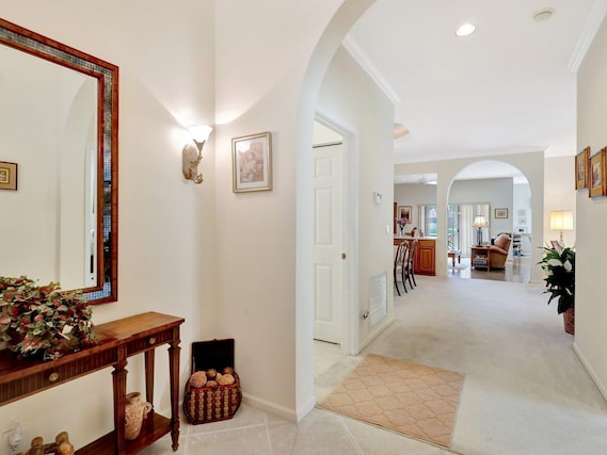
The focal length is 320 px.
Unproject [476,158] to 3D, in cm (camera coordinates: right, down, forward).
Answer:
(388, -155, 709)

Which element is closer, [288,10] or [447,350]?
[288,10]

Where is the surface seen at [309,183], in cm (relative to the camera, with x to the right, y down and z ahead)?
(4, -29, 212)

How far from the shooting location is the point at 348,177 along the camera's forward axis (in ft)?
9.83

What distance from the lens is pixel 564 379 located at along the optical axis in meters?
2.51

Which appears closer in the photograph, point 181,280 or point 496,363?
point 181,280

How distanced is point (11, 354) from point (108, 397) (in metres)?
0.62

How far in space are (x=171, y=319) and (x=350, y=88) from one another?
2.48 meters

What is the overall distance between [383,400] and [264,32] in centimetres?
265

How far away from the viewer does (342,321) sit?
3.05 metres

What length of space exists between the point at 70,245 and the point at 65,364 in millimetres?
573

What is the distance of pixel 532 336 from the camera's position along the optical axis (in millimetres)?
3480

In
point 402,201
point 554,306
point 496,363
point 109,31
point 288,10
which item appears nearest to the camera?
point 109,31

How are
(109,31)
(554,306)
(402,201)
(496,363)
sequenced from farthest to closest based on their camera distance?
(402,201) > (554,306) > (496,363) > (109,31)

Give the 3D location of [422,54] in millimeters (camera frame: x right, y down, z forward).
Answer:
(1163, -1677, 3083)

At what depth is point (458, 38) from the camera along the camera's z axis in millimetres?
2808

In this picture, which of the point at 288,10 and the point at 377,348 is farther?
the point at 377,348

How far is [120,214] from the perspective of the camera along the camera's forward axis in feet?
5.79

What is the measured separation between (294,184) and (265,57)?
90 cm

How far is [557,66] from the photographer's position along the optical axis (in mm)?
3276

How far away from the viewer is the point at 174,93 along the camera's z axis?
6.74 feet

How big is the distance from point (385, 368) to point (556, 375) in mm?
1372

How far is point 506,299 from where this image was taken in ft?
16.8
